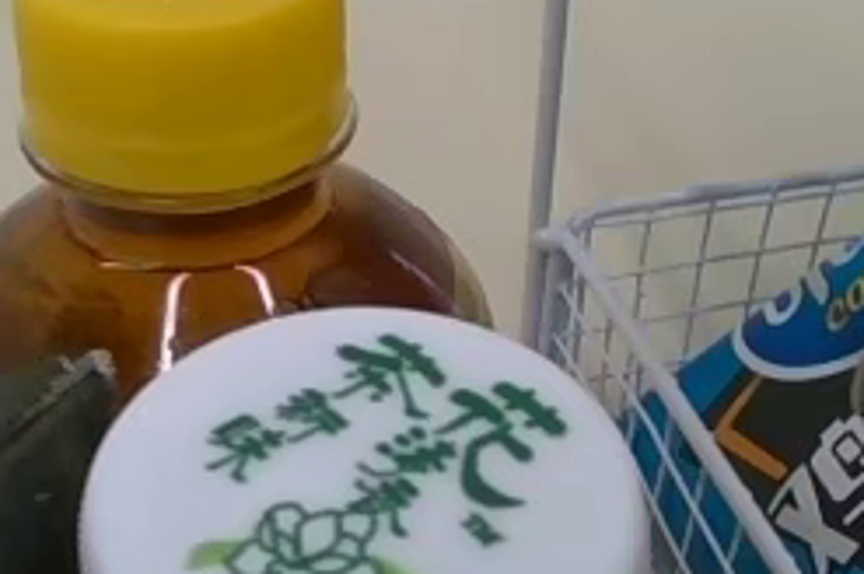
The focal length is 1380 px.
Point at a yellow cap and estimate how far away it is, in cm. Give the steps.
Position in the image: (180, 19)
Opposite edges: (20, 54), (345, 37)
Apparent span = √((345 - 20)² + (54 - 37)²) = 325 px
Physical span ≈ 2.8 cm
Distance = focal length · physical span / apparent span = 1380 · 2.8 / 325 = 11.9 cm
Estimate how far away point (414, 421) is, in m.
0.073
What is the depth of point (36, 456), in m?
0.083
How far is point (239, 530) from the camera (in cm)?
6.7
